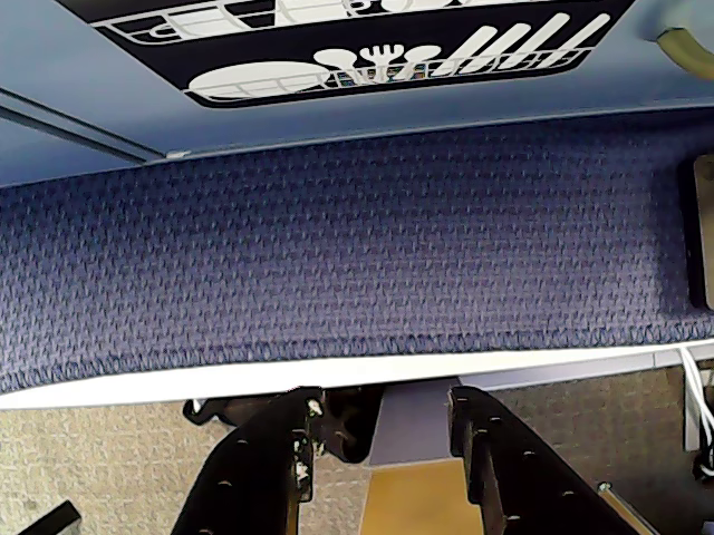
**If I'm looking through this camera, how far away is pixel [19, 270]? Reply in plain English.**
The estimated depth of pixel [19, 270] from the camera is 30.0 cm.

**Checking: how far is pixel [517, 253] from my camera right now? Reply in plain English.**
From the lens, pixel [517, 253] is about 29.8 cm away.

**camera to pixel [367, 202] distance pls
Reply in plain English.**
Pixel [367, 202] appears at a camera distance of 29.5 cm.

